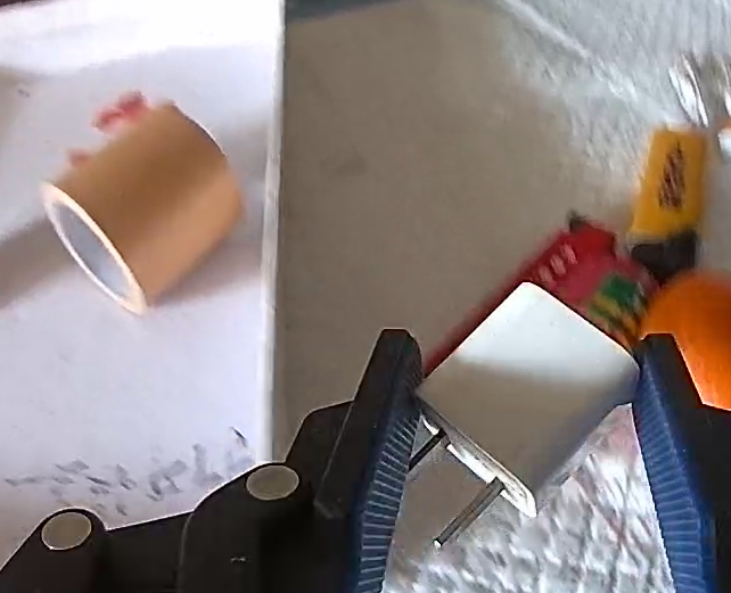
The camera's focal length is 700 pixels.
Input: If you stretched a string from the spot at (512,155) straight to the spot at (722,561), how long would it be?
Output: Approx. 21.3 centimeters
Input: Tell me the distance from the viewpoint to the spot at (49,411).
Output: Approx. 20.4 centimeters
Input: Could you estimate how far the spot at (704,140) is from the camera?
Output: Approx. 24.2 centimeters
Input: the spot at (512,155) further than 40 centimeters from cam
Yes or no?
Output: No
